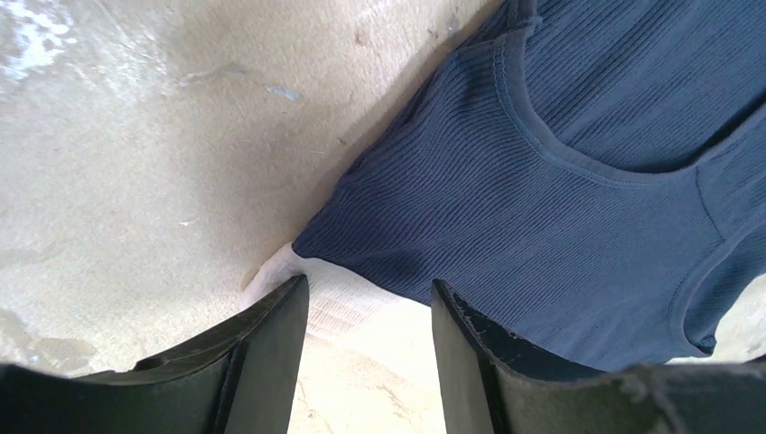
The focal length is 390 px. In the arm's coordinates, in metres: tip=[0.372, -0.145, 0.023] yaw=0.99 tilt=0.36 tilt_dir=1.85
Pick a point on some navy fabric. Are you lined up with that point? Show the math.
Navy fabric: pixel (560, 208)
Spot straight below the gripper: (364, 268)
Offset right in the image ≈ 0.084 m
Offset up in the image ≈ 0.017 m
Image right, in the arm's axes = (cos(yaw), sin(yaw)) = (cos(0.99), sin(0.99)) = (0.549, 0.836)
Image up, in the arm's axes = (-sin(yaw), cos(yaw)) = (-0.836, 0.549)
Move = offset right × image right + offset up × image up = 0.084 × (0.549, 0.836) + 0.017 × (-0.836, 0.549) = (0.032, 0.080) m
Goal = tip + move = (0.372, -0.145) + (0.032, 0.080) = (0.404, -0.065) m
Length of the move = √(0.032² + 0.080²) = 0.086 m
Lined up (within 0.02 m)? 0.086 ≥ 0.02, so no
